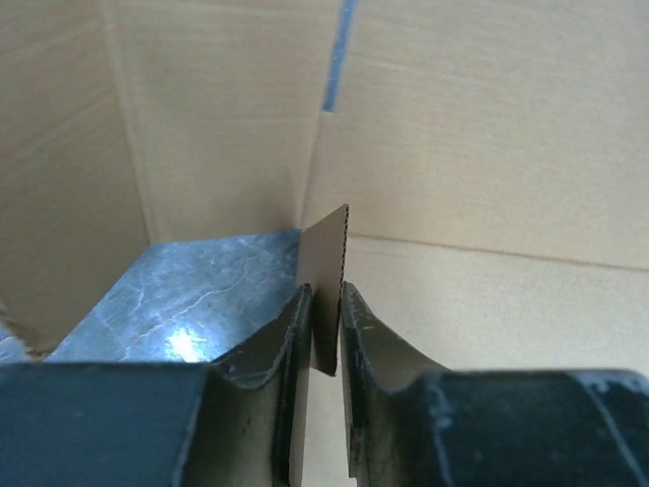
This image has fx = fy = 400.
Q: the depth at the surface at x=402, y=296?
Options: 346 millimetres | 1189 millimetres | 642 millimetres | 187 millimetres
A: 187 millimetres
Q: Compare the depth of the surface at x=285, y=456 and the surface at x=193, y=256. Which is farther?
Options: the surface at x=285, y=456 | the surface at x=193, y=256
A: the surface at x=193, y=256
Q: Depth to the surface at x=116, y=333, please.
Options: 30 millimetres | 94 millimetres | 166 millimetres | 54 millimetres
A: 166 millimetres
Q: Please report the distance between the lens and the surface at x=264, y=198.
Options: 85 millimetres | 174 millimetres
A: 174 millimetres
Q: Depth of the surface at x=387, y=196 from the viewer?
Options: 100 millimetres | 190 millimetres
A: 190 millimetres
